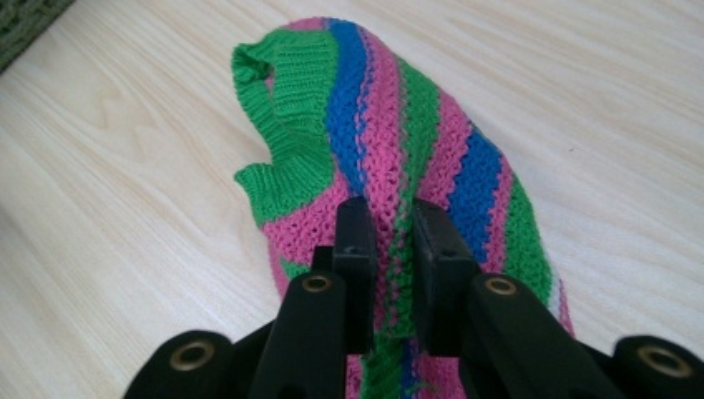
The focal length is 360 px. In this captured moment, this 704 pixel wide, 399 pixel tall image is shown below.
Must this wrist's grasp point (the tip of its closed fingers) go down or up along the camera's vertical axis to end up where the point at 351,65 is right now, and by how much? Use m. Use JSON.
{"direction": "up", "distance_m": 0.053}

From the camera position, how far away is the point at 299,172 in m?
0.15

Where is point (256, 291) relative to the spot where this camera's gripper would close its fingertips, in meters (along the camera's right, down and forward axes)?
(-0.060, 0.041, 0.083)

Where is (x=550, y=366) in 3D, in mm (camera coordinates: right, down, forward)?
(28, 23, 49)

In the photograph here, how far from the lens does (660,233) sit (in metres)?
0.17

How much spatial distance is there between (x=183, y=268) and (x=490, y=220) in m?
0.17

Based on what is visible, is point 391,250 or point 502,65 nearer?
point 391,250

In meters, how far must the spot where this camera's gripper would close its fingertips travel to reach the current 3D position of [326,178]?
0.03

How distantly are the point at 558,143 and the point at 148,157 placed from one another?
0.787ft

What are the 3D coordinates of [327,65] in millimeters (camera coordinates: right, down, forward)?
(-8, -46, 123)

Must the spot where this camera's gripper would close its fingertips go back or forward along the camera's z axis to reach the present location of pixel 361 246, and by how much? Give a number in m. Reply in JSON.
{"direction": "back", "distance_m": 0.035}

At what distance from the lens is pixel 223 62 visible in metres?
0.23

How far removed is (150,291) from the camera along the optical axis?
0.678 feet

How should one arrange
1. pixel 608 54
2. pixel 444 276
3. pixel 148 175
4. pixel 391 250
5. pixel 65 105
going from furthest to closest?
pixel 65 105 → pixel 148 175 → pixel 608 54 → pixel 391 250 → pixel 444 276

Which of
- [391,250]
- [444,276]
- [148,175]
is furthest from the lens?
[148,175]

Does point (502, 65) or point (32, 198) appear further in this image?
point (32, 198)

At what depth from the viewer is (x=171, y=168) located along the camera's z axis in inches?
8.78

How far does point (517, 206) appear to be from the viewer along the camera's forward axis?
0.12 meters

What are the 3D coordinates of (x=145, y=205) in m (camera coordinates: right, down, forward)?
(-0.126, 0.003, 0.221)

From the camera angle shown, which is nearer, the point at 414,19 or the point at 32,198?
the point at 414,19

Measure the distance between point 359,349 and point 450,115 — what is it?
0.291ft

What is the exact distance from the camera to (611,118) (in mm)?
183

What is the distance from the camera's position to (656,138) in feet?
0.58

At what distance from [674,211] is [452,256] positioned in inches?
6.40

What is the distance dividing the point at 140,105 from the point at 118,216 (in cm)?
7.6

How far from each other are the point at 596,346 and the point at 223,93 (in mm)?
244

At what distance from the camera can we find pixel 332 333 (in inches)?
2.25
